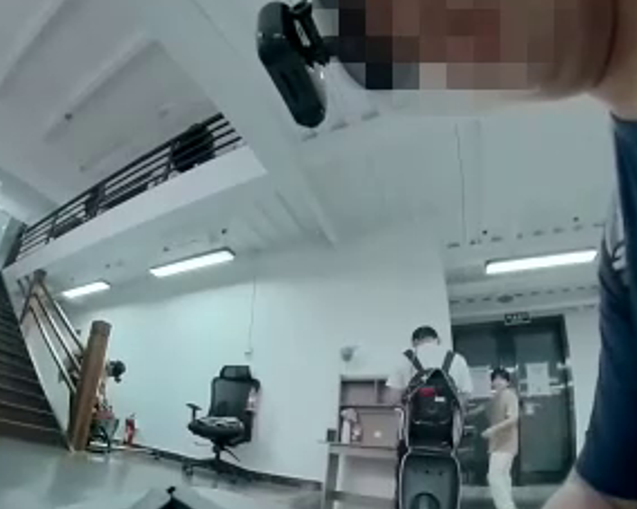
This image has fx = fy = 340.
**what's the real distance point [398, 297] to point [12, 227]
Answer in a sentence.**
The actual distance between point [398, 297] and point [12, 227] is close to 8.12 m.

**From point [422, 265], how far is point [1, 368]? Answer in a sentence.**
Point [1, 368] lies at a distance from point [422, 265] of about 4.43 m.

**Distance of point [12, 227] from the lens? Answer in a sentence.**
The distance from the camera to point [12, 227] is 5.79 m.

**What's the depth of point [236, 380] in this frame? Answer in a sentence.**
Point [236, 380] appears at a camera distance of 3.35 m.

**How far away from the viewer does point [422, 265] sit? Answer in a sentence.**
From the viewpoint of this photo, point [422, 265] is 3.50 m away.

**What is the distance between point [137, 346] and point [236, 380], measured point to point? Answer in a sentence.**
Measured in 3D, the distance from point [137, 346] to point [236, 380] is 1.78 m.

